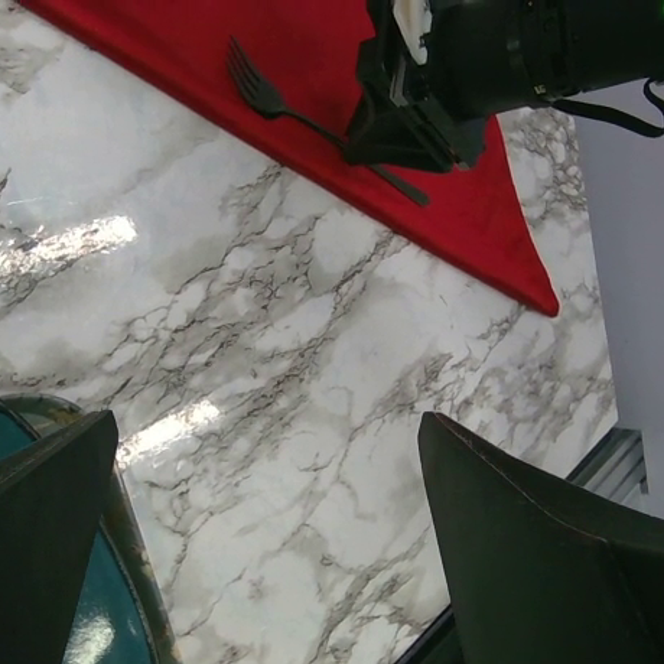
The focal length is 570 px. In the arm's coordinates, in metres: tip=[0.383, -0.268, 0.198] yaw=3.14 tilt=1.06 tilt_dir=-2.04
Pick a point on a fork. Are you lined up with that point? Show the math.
Fork: pixel (261, 94)
Where the gripper would land if lowered vertically: (60, 396)
Error right in the picture ≈ 0.118 m
Error up in the picture ≈ 0.184 m
Picture right, in the arm's axes = (cos(yaw), sin(yaw)) = (cos(3.14), sin(3.14)) = (-1.000, 0.002)
Picture up, in the arm's axes = (-sin(yaw), cos(yaw)) = (-0.002, -1.000)
Move = error right * picture right + error up * picture up = 0.118 * (-1.000, 0.002) + 0.184 * (-0.002, -1.000) = (-0.118, -0.184) m
New position = tip + move = (0.383, -0.268) + (-0.118, -0.184) = (0.265, -0.452) m
Distance to move = sqrt((-0.118)^2 + (-0.184)^2) = 0.219 m
Lined up (within 0.02 m)? 0.219 >= 0.02, so no
